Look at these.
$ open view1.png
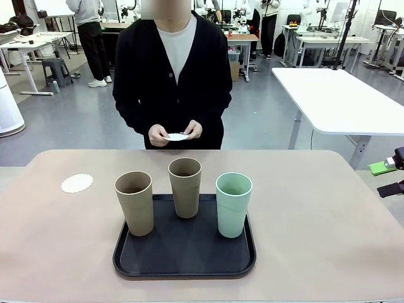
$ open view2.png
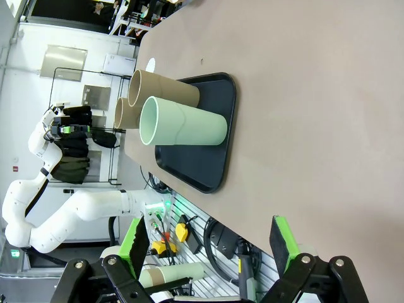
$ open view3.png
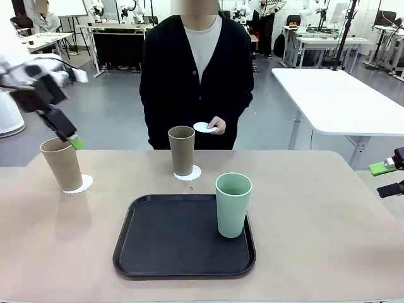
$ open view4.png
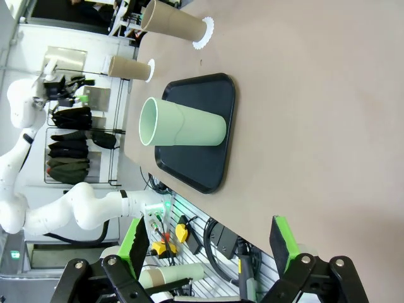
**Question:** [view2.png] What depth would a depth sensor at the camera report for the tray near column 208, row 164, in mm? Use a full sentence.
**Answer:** Relative to the camera, the tray near column 208, row 164 sits at a depth of 511 mm.

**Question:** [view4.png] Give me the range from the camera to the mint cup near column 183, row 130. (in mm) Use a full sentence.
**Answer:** In camera coordinates, the mint cup near column 183, row 130 has a depth of 400 mm.

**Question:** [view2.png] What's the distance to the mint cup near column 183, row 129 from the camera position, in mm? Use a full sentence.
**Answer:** The distance between the lens and the mint cup near column 183, row 129 is 398 mm.

